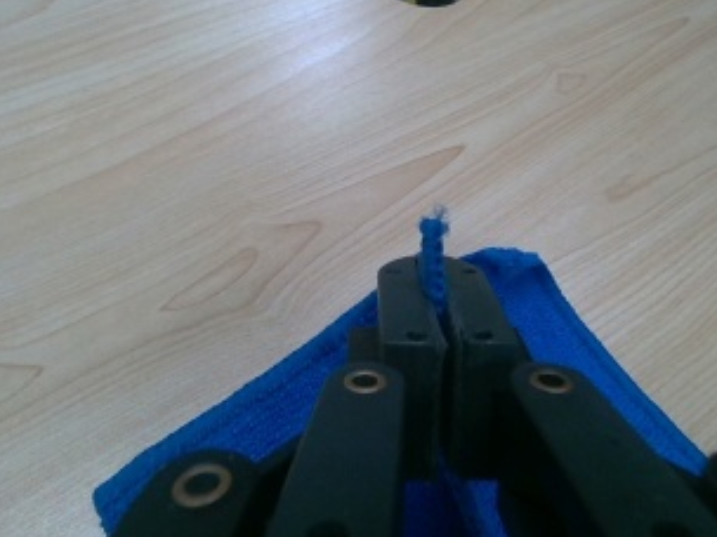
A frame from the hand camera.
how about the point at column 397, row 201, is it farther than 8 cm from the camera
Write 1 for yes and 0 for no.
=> 1
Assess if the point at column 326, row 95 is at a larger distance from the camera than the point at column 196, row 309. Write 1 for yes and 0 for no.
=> 1
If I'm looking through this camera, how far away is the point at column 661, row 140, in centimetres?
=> It's 22.8 cm away.
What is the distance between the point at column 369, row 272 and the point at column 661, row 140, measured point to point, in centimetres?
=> About 15.4 cm, straight-line.
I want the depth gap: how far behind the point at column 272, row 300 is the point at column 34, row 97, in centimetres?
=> Looks like 3.5 cm.
